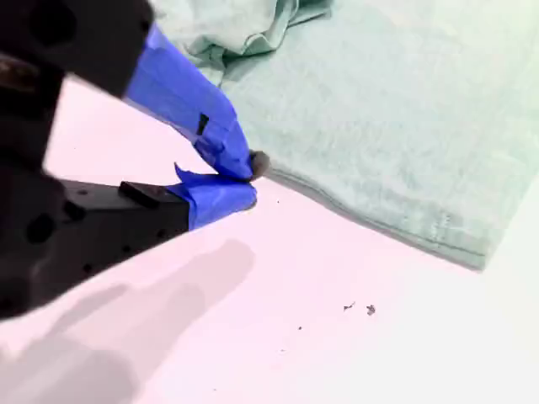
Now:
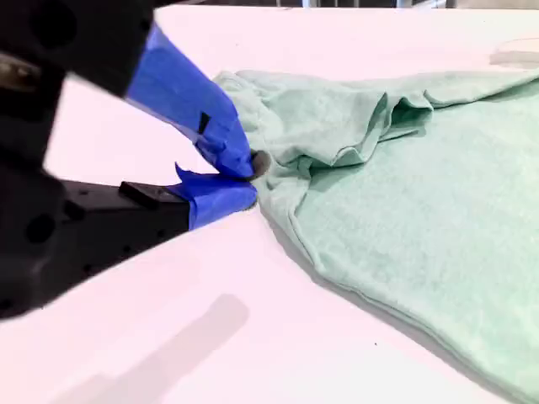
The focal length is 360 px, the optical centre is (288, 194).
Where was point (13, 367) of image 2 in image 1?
out of view
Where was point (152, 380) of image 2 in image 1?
[79, 293]
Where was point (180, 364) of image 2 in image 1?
[103, 280]
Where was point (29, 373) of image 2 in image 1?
out of view
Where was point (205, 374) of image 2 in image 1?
[125, 284]
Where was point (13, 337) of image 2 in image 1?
out of view
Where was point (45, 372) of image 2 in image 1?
out of view
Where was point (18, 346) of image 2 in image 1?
out of view
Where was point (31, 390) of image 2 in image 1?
out of view
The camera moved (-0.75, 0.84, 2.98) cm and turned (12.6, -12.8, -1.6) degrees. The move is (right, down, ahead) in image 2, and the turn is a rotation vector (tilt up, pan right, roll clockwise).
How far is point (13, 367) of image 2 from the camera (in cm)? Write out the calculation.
Match in image 1: out of view, so can't triangulate
Depth by eye ≈ 13.1 cm
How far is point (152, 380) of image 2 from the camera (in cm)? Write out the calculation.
Match in image 1: (79, 293)
Lens distortion: too large to triangulate
Depth by eye ≈ 12.0 cm
